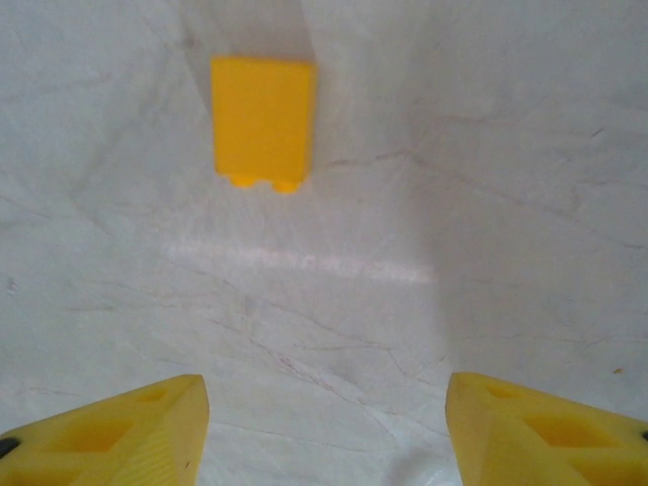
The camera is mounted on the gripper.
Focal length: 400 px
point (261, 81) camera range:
12.3 cm
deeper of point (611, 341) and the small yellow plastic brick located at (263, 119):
point (611, 341)
